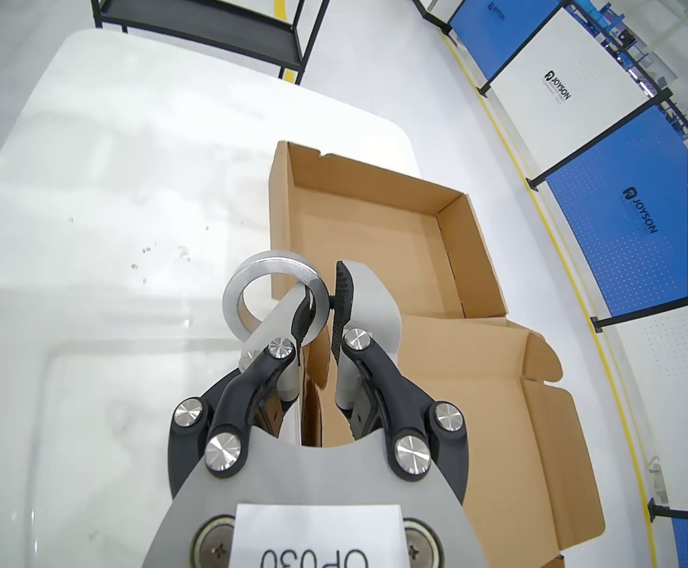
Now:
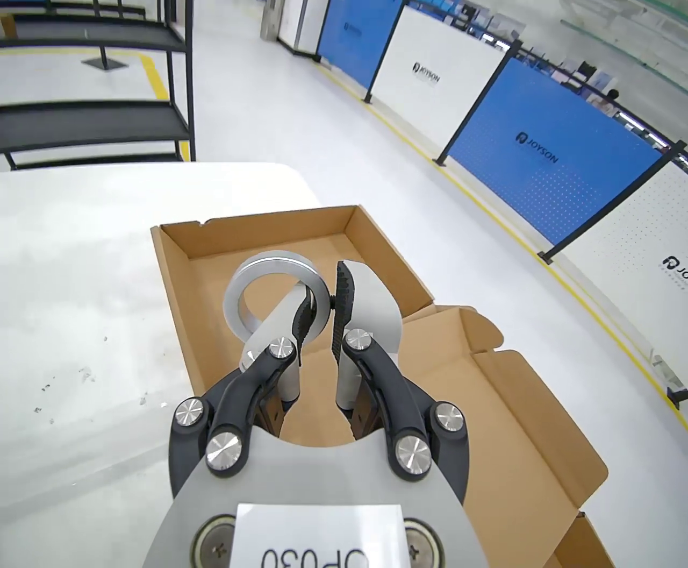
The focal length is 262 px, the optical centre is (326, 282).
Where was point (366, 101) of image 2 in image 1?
[482, 92]
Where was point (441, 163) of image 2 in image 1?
[533, 186]
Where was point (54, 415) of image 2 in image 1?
[147, 276]
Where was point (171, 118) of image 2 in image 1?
[288, 43]
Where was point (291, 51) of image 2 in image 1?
[422, 12]
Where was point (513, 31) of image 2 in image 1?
[661, 78]
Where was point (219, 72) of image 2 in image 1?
[344, 12]
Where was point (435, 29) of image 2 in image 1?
[584, 43]
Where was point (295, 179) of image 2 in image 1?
[404, 145]
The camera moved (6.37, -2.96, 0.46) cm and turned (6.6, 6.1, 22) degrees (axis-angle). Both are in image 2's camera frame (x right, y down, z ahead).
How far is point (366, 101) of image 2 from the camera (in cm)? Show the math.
Match in image 1: (482, 92)
Lens distortion: too large to triangulate
Depth by eye ~ 311.2 cm
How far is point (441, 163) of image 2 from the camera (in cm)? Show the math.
Match in image 1: (533, 186)
Lens distortion: too large to triangulate
Depth by eye ~ 258.4 cm
